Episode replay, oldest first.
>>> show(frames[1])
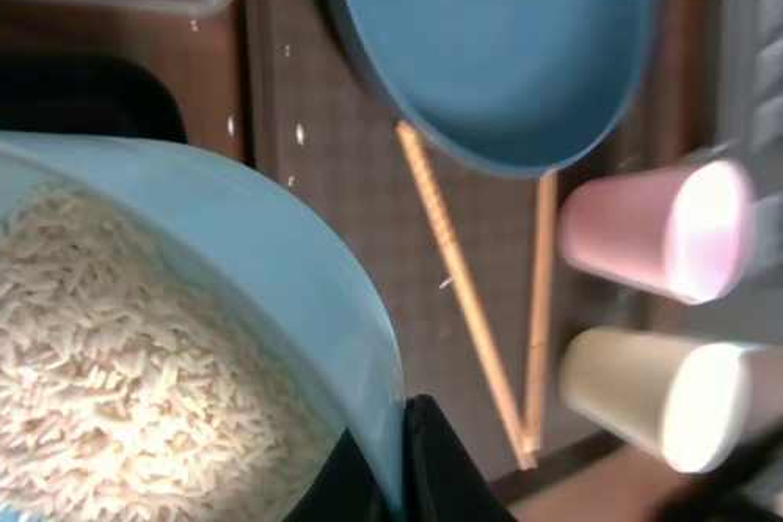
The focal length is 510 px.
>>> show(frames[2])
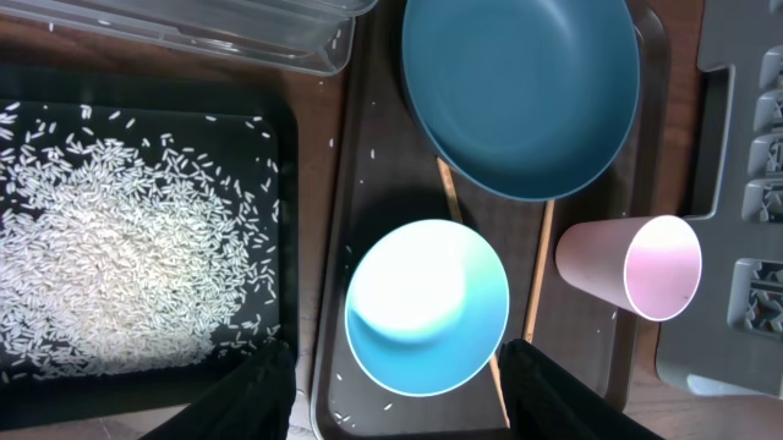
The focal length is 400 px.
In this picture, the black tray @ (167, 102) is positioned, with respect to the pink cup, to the left.
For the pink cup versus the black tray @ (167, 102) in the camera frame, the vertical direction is down.
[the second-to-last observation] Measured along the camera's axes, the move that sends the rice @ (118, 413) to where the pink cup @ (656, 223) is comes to 0.21 metres right, 0.05 metres up and 0.14 metres forward.
